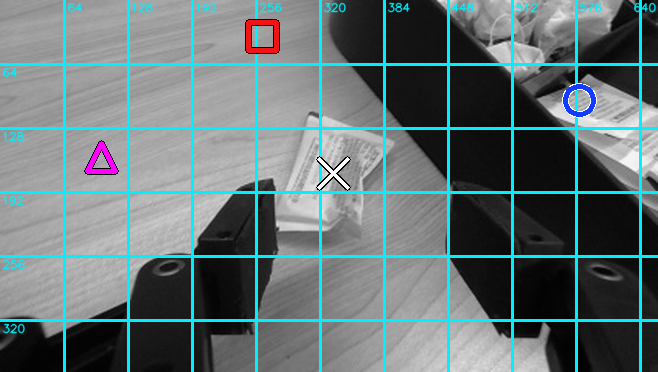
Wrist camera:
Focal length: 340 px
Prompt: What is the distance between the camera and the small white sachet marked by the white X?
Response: 15.2 centimetres

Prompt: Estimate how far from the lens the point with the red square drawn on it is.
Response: 19.3 centimetres

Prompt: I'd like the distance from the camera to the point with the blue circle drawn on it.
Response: 17.8 centimetres

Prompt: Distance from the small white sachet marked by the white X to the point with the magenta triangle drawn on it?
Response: 10.1 centimetres

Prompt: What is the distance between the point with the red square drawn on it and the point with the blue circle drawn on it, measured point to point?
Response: 17.7 centimetres

